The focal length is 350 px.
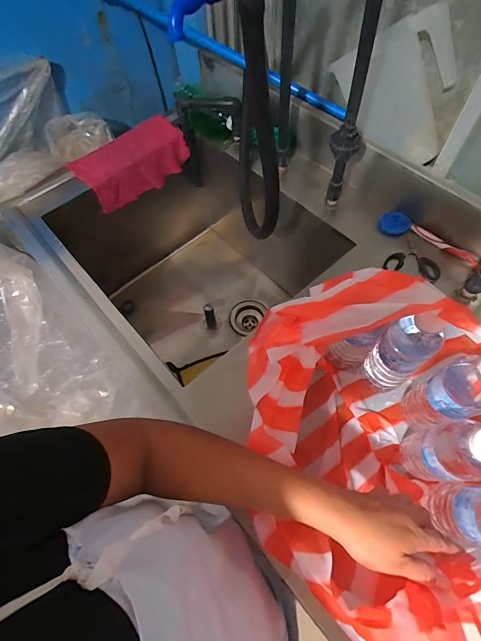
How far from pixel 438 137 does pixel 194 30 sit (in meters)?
0.583

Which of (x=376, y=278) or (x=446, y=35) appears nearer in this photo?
(x=376, y=278)

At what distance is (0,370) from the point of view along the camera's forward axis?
0.804m

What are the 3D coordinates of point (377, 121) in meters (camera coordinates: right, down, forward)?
(0.249, -0.363, 0.633)

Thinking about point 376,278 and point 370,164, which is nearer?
point 376,278

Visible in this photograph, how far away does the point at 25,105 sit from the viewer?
0.922 m

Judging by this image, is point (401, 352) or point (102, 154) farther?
point (102, 154)

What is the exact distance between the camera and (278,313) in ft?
1.130

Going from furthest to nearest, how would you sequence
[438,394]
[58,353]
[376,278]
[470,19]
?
[58,353] → [470,19] → [438,394] → [376,278]

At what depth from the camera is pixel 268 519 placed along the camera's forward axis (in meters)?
0.383

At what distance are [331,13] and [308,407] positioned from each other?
2.530 feet

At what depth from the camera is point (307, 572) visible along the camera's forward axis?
0.333m

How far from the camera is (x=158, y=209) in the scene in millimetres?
1030

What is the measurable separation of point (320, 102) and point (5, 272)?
77.7 cm

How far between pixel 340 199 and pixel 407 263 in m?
0.196

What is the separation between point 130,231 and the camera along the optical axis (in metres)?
1.041

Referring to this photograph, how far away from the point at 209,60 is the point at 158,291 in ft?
2.232

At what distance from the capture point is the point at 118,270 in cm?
115.2

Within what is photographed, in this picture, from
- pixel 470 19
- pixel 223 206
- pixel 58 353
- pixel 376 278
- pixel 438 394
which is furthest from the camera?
pixel 223 206

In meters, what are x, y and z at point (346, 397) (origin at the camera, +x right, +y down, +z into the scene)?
(0.164, 0.119, 0.538)

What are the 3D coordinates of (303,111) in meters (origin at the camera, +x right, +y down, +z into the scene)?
(0.135, -0.447, 0.743)

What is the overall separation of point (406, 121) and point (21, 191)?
864 millimetres

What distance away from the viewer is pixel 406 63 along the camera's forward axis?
0.561 metres
